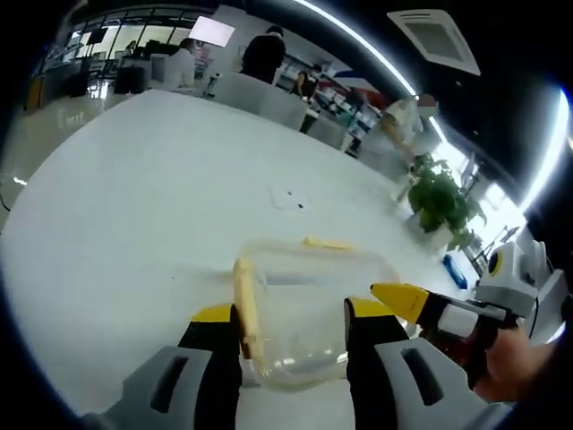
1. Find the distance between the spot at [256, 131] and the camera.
~565 millimetres.
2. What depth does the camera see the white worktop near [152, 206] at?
~182 millimetres.
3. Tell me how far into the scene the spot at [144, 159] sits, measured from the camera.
~226 millimetres.
